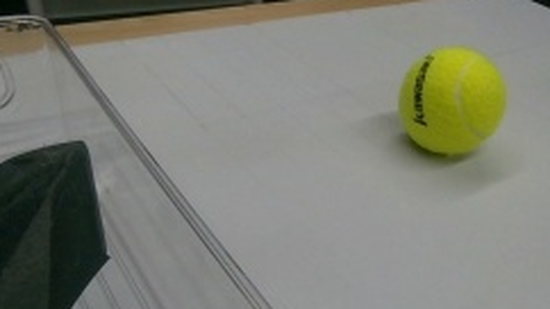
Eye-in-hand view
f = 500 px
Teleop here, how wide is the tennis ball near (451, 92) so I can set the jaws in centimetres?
6.4

